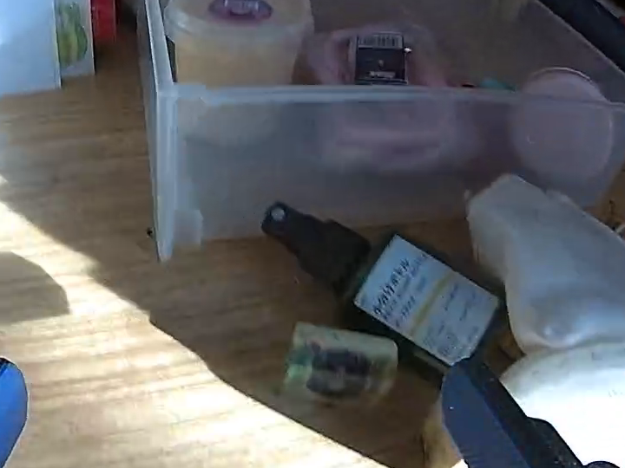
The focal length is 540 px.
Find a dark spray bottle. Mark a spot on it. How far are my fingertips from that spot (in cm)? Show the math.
Where the fingertips would meet: pixel (233, 356), depth ≈ 13.1 cm
Dark spray bottle: pixel (398, 287), depth ≈ 16.3 cm
Forward = object depth − fingertip depth = 16.3 − 13.1 = 3.2 cm
Right of the fingertips ≈ 5.2 cm
Down from the fingertips ≈ -1.3 cm
Distance = √(forward² + right² + down²) = √(3.2² + 5.2² + (-1.3)²) = 6.2 cm
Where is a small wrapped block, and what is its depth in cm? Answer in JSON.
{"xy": [338, 362], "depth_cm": 16.0}
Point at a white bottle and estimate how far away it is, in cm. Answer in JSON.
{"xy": [571, 322], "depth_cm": 12.7}
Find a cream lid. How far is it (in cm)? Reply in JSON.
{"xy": [238, 20], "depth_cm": 21.9}
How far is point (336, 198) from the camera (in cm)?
21.2
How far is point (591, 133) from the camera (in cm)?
21.1
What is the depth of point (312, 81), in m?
0.262
